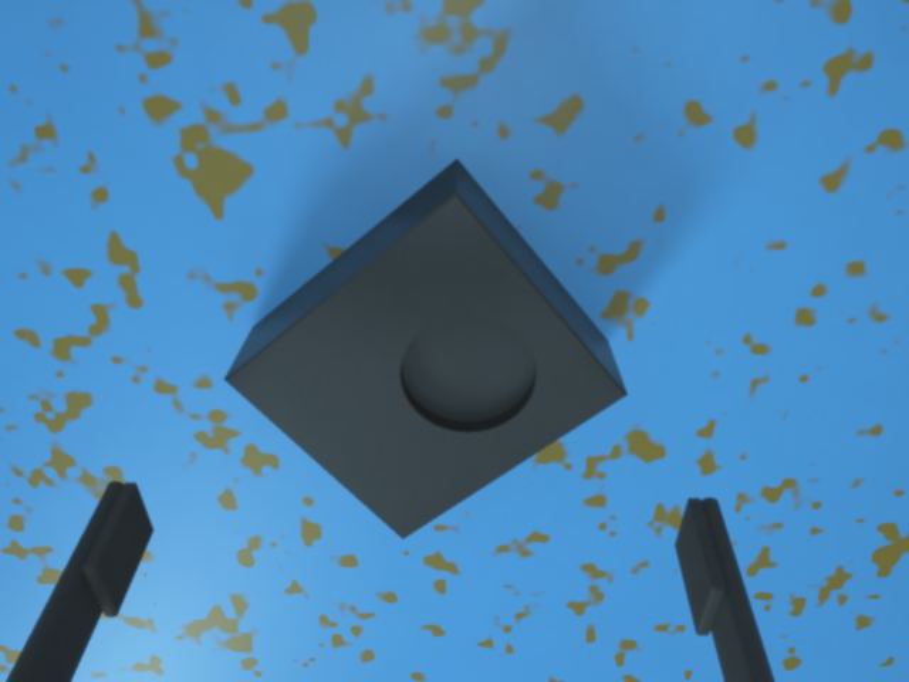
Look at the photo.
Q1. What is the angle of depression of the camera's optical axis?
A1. Approximately 62°

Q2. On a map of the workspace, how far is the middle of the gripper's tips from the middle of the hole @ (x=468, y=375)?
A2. Approximately 16 mm

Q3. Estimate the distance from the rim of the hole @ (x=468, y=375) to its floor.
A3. Approximately 4 mm

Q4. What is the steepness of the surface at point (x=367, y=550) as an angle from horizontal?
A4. Approximately 0°

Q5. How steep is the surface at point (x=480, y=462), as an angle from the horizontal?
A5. Approximately 0°

